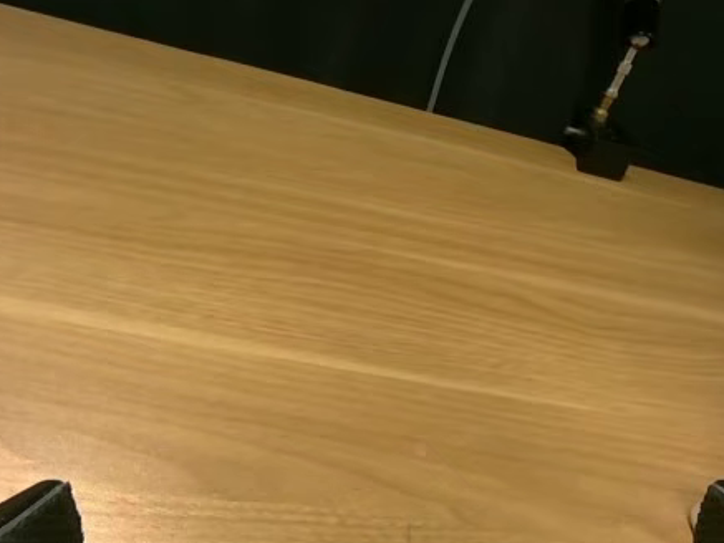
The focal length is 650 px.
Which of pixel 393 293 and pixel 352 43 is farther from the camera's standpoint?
pixel 352 43

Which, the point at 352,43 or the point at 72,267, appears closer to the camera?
the point at 72,267

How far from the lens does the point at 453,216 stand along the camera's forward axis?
46.3 centimetres

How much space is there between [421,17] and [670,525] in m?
0.503

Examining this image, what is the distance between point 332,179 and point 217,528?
279 mm

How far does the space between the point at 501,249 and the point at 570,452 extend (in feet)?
0.562

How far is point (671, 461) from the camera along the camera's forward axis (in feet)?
1.046

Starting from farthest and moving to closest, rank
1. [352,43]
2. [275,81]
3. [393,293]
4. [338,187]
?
1. [352,43]
2. [275,81]
3. [338,187]
4. [393,293]

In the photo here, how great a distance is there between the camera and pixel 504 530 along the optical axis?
0.860 ft

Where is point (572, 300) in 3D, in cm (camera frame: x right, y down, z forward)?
(13.6, 1.9, 41.4)

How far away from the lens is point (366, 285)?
372 mm

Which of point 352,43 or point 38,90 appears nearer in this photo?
point 38,90

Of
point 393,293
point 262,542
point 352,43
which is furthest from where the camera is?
point 352,43

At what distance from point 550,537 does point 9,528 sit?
24.2 centimetres

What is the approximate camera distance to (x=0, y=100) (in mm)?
430

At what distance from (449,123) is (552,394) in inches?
13.13

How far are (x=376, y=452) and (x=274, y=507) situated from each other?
0.175 feet

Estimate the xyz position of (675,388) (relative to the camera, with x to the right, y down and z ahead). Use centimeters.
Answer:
(18.2, 6.8, 36.8)

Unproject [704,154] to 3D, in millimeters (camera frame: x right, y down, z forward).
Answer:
(392, -134, 733)

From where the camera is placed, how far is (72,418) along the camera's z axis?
0.254 meters

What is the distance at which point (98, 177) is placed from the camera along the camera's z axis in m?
0.389

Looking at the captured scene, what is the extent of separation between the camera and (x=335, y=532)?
9.55 inches

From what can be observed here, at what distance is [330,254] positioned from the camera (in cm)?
38.7
